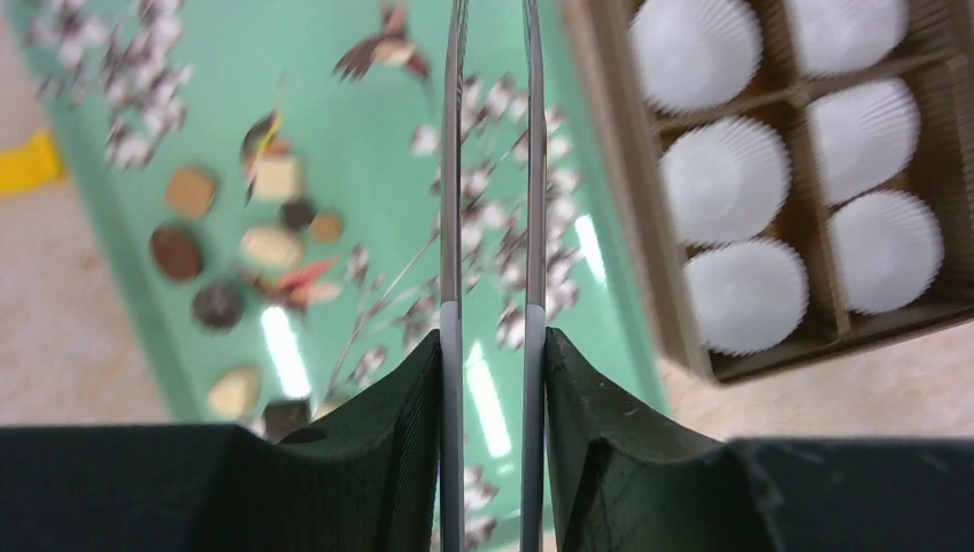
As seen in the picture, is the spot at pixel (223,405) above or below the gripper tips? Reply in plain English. In the picture, the spot at pixel (223,405) is below the gripper tips.
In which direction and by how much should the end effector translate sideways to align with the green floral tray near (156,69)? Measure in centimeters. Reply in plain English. About 21.0 centimetres left.
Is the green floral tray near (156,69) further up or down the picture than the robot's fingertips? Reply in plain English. In the picture, the green floral tray near (156,69) appears further up.
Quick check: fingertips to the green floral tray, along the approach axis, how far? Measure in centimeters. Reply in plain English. Looks like 21.2 centimetres.
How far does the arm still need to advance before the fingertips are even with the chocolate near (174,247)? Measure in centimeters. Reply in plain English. Estimated 12.4 centimetres.
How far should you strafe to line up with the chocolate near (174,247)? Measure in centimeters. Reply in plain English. My estimate is 19.5 centimetres left.
